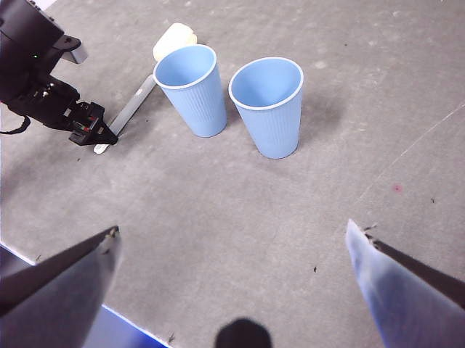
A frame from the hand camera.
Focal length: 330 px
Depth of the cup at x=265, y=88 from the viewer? Estimated at 40.5 cm.
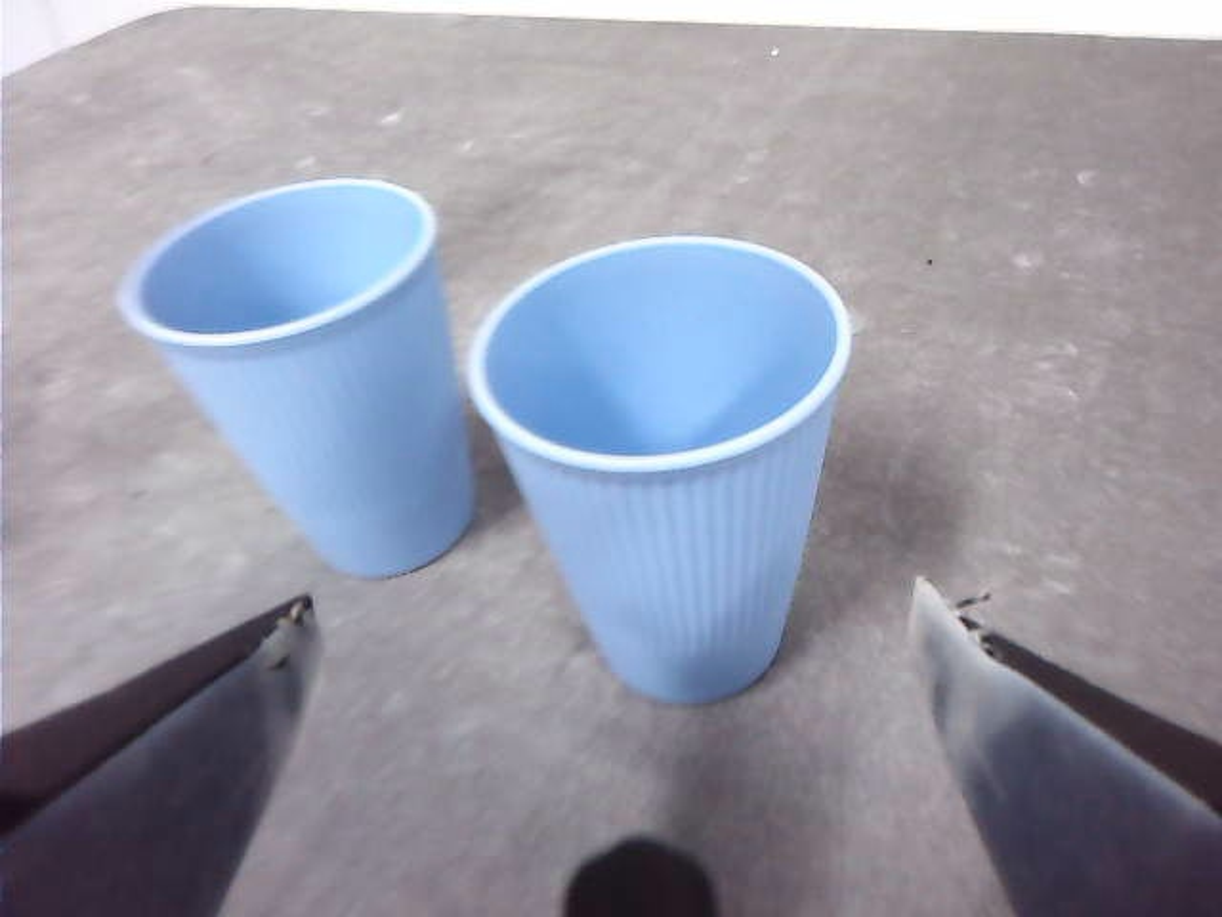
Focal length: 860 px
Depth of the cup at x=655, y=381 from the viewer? Estimated at 23.6 cm.
